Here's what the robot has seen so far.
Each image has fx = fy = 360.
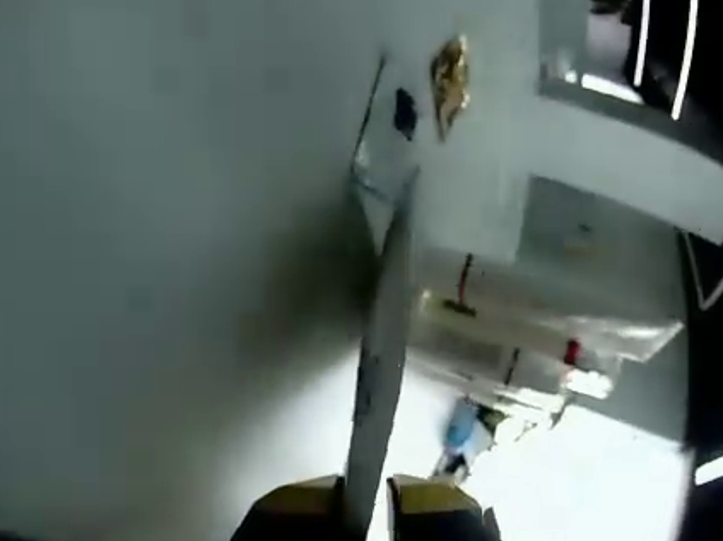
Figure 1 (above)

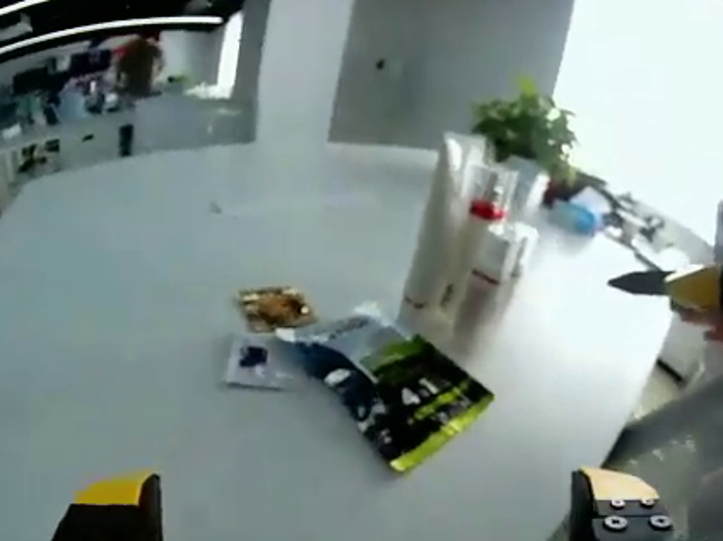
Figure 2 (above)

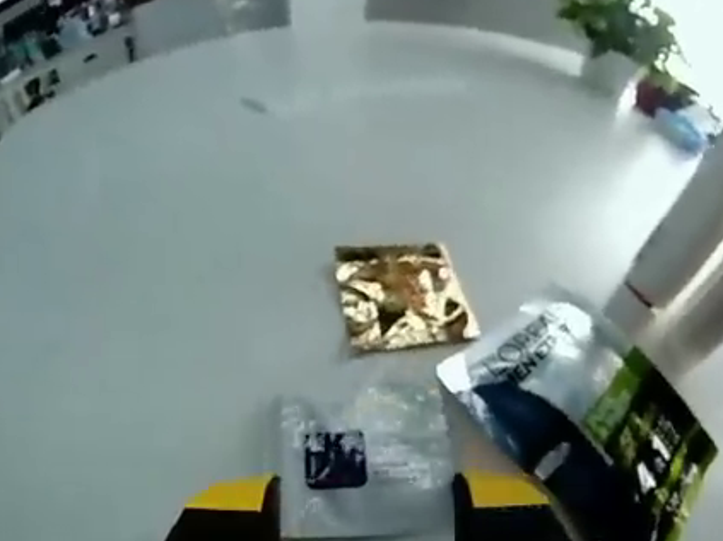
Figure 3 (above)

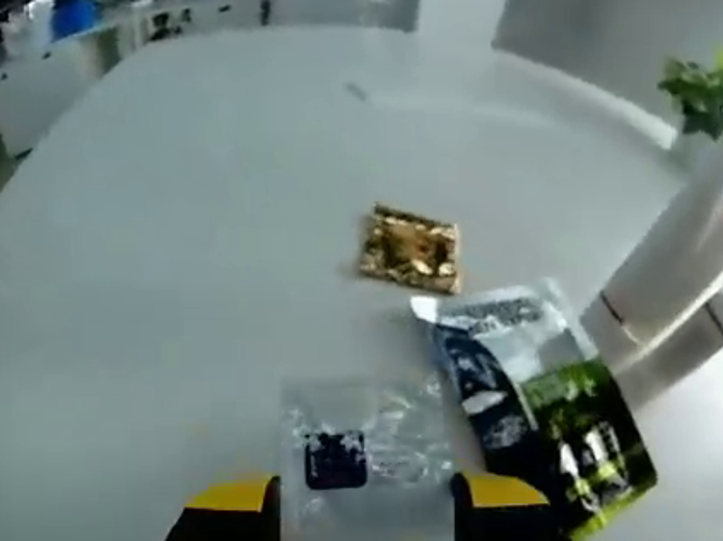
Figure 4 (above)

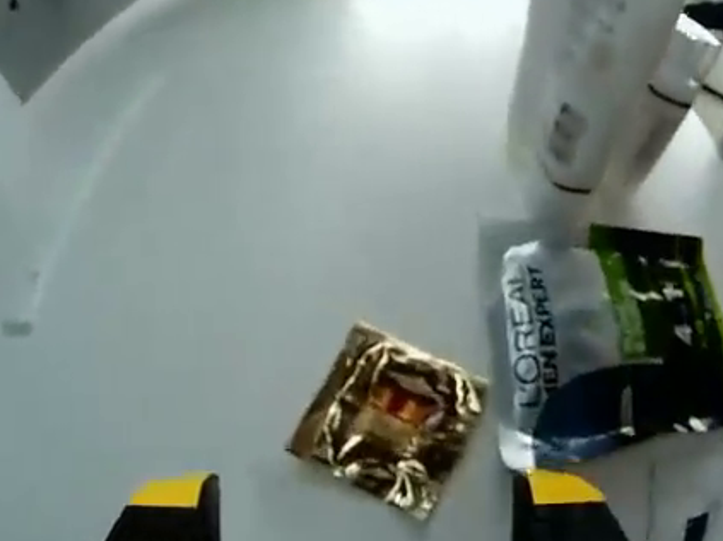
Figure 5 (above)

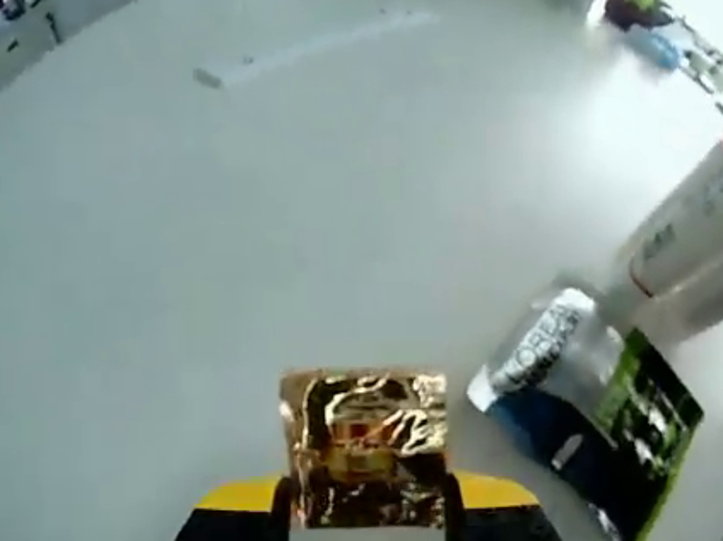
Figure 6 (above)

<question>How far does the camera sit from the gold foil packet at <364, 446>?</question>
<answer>I'd say 0.111 m.</answer>
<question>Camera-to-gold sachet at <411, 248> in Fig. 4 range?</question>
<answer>I'd say 0.232 m.</answer>
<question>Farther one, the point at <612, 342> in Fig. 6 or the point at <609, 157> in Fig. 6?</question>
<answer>The point at <609, 157> in Fig. 6, I'd say.</answer>
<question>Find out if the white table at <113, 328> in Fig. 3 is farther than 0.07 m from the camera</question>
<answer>yes</answer>
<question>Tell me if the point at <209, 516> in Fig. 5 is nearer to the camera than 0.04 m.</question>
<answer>no</answer>
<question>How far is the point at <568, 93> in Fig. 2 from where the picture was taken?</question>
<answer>Its depth is about 1.856 m.</answer>
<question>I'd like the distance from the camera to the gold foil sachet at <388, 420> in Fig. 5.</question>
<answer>0.135 m.</answer>
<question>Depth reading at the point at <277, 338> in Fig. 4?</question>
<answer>Depth: 0.179 m.</answer>
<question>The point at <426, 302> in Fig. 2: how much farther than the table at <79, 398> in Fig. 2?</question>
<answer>By about 0.125 m.</answer>
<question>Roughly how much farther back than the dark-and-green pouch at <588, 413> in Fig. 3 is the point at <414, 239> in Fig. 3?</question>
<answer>Depth difference is 0.076 m.</answer>
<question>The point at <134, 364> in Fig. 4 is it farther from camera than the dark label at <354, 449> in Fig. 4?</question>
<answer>yes</answer>
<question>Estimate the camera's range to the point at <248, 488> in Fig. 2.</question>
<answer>The point at <248, 488> in Fig. 2 sits about 0.177 m away.</answer>
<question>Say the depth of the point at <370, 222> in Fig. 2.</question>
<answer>Roughly 0.581 m.</answer>
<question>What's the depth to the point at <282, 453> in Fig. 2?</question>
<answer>I'd say 0.205 m.</answer>
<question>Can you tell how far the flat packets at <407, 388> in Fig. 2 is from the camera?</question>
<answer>The camera is 0.268 m from the flat packets at <407, 388> in Fig. 2.</answer>
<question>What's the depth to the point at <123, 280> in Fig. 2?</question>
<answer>That's 0.338 m.</answer>
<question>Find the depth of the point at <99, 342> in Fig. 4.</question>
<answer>0.161 m from the camera.</answer>
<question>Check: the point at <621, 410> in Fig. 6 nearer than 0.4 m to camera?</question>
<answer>yes</answer>
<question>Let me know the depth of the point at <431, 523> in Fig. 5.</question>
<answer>Around 0.114 m.</answer>
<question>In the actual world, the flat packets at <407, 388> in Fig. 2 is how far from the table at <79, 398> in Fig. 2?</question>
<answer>0.258 m</answer>
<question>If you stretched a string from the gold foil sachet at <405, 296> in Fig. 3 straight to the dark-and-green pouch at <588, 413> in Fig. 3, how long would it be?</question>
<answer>Straight line: 0.109 m.</answer>
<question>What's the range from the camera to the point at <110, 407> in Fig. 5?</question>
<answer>Roughly 0.149 m from the viewpoint.</answer>
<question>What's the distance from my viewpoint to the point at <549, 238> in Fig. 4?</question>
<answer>Approximately 0.271 m.</answer>
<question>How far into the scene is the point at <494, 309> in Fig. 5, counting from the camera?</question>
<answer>About 0.153 m from the camera.</answer>
